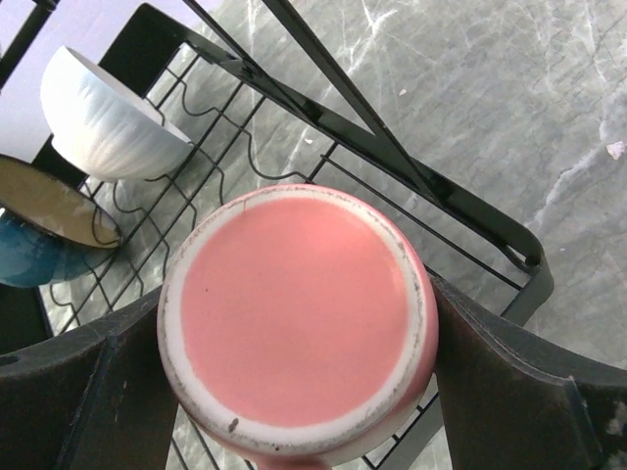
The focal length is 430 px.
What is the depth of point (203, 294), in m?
0.104
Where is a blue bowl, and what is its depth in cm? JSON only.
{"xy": [25, 220], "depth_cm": 29.9}
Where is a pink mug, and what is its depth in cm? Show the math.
Pixel: (298, 317)
Opposite edges: (173, 389), (422, 265)
Size in the image = sqrt((422 - 173)**2 + (389 - 265)**2) = 278 px
Real size ~ 6.6 cm
Distance = focal length * real size / size in the image = 430 * 6.6 / 278 = 10.2 cm
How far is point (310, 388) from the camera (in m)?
0.096
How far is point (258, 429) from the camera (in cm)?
9.3
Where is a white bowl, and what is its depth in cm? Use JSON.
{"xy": [108, 122], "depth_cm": 30.1}
